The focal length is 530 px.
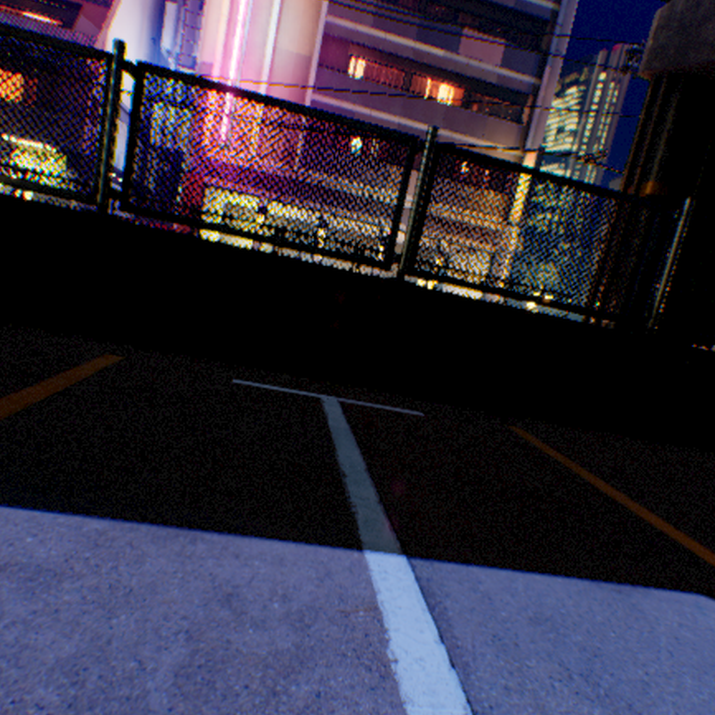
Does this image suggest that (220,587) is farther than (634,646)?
No

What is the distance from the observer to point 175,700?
0.91 m

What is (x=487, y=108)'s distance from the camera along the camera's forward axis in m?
26.8

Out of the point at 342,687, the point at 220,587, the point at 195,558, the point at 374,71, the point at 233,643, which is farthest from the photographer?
the point at 374,71

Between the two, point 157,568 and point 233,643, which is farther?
point 157,568

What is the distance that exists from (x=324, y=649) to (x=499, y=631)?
49cm

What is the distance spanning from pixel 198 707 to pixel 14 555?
25.4 inches

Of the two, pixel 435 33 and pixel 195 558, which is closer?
pixel 195 558

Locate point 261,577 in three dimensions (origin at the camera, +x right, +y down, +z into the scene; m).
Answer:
(-0.25, 0.58, 1.35)

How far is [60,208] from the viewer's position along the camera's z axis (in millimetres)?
4112

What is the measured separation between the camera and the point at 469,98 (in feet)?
86.9

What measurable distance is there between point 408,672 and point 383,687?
3.2 inches

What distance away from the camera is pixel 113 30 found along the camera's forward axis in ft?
77.5

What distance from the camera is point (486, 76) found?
24963 millimetres

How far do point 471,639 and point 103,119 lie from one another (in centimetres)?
471

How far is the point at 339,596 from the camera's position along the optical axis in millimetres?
1331

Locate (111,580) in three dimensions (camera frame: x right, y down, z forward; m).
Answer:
(-0.58, 0.53, 1.21)

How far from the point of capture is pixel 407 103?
81.0ft

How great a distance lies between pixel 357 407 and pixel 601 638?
2.44 metres

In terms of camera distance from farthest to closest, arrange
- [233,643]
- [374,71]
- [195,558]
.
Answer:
[374,71] > [195,558] > [233,643]

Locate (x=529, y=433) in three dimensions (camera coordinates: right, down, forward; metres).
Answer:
(1.33, 0.60, 4.04)

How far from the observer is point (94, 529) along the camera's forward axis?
142 cm

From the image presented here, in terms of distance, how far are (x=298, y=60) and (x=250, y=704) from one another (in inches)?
1055
